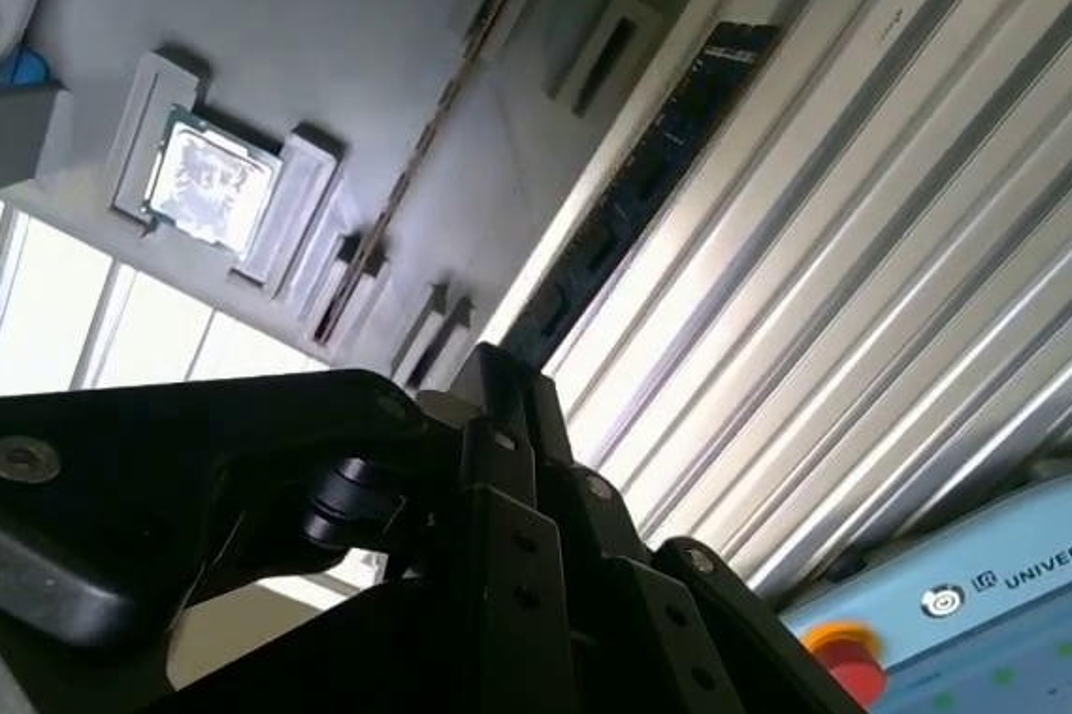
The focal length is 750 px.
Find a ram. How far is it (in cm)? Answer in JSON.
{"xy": [654, 183], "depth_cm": 13.8}
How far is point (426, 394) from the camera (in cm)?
13.1
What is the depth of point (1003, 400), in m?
0.299
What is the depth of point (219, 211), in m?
0.244
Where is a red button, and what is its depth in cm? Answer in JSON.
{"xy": [843, 656], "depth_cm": 30.3}
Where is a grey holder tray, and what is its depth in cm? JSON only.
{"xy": [445, 46], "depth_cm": 23.1}
